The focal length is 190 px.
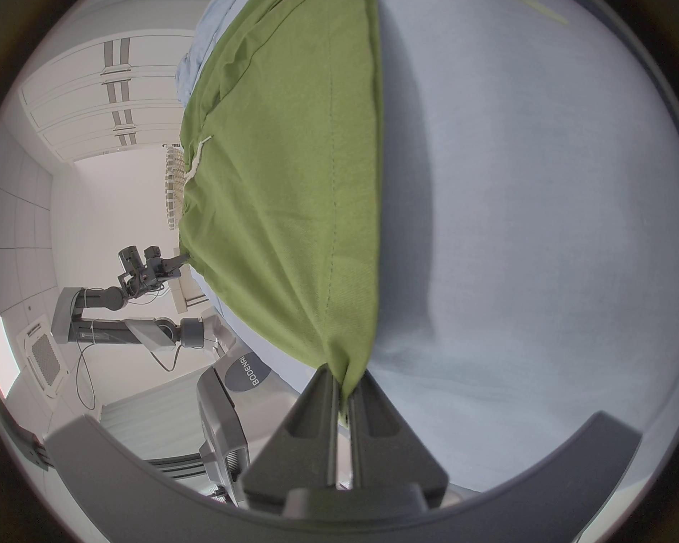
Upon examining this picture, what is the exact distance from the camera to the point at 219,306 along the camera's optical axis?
364 millimetres

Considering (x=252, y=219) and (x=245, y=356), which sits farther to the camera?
(x=245, y=356)

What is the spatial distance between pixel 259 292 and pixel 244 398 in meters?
0.154

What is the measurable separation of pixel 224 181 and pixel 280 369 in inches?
8.20

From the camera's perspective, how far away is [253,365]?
9.18 inches

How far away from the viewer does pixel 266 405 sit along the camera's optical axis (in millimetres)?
175

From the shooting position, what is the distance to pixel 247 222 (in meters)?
0.131

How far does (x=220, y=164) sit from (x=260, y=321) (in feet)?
0.515

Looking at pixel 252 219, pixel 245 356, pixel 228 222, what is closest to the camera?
pixel 252 219

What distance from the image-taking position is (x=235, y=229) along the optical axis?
15.5 centimetres

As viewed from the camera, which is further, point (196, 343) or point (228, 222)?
point (196, 343)

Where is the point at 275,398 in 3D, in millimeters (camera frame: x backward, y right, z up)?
(-180, -73, -145)

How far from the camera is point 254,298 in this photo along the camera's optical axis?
0.142 meters

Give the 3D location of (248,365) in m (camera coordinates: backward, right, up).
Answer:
(-0.234, -0.132, -0.136)

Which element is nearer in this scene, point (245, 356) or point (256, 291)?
point (256, 291)

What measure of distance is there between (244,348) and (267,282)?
21.1cm

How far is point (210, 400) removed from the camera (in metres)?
0.190

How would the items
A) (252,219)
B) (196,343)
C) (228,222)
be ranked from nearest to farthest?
(252,219) → (228,222) → (196,343)

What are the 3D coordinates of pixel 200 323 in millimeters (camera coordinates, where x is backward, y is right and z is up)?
(-422, -377, -142)

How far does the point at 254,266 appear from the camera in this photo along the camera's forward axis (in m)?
0.143

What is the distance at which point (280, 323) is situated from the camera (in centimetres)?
12.3

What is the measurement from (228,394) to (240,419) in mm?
46

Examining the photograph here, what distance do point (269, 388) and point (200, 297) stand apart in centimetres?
366.2
